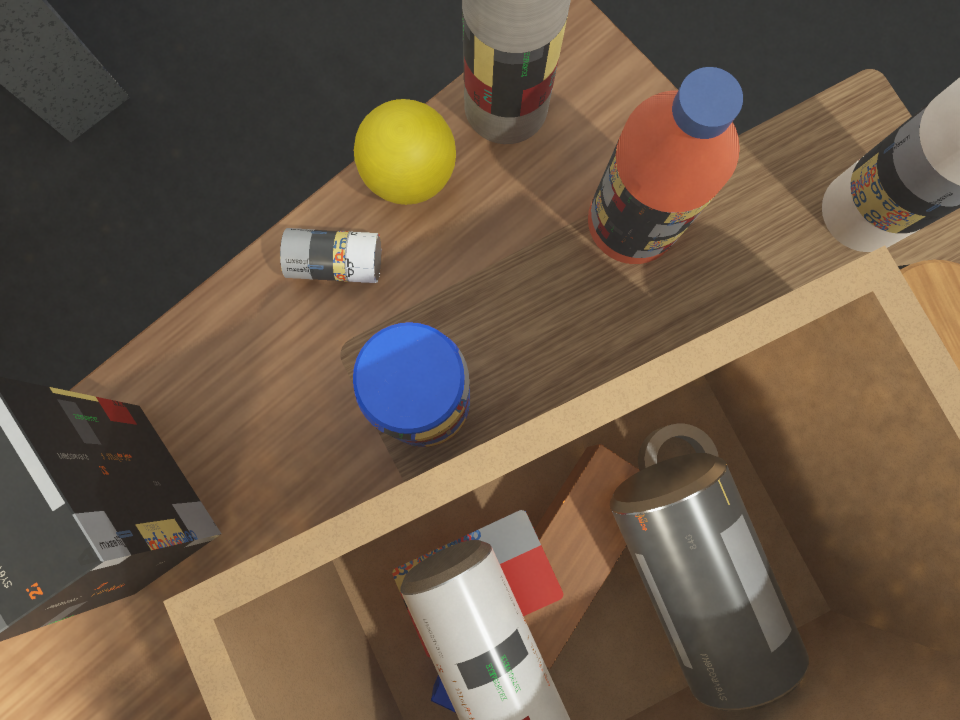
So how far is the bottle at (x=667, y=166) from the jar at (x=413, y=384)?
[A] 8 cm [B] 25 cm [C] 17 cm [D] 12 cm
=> [C]
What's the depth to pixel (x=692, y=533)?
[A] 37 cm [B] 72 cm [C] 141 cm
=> [A]
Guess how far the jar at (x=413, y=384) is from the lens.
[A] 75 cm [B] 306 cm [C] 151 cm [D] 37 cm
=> [D]
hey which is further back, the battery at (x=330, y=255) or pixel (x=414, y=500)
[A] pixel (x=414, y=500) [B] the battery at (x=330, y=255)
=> [B]
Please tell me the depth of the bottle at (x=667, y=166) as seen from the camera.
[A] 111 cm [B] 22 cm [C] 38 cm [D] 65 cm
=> [C]
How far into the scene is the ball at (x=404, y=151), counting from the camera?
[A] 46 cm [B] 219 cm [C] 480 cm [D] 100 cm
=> [A]
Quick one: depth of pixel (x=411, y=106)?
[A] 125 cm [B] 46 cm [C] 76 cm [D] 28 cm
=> [B]
